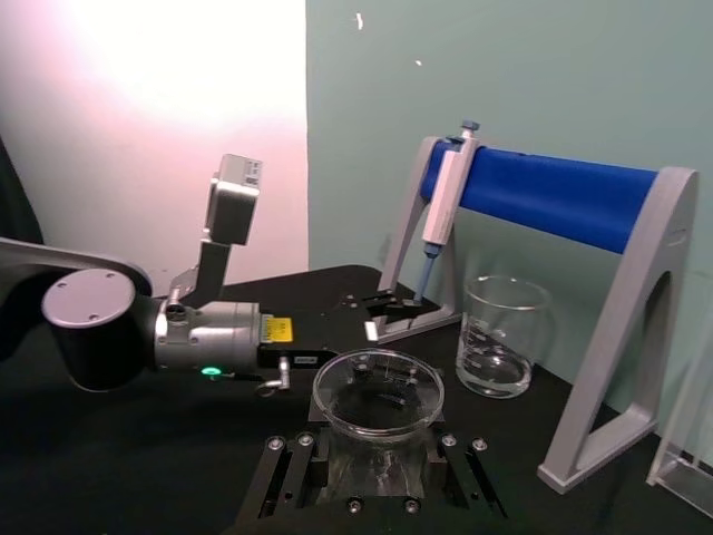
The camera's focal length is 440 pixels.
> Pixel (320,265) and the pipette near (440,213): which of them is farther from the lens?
Pixel (320,265) is the farther one.
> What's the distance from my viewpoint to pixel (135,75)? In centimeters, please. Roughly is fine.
Approximately 85 centimeters.
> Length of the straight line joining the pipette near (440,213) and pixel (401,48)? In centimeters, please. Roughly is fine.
Roughly 37 centimeters in a straight line.
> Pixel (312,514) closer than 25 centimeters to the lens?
Yep.
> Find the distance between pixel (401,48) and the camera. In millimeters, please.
Estimated at 707 millimeters.
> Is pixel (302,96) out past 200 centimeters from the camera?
Nope.
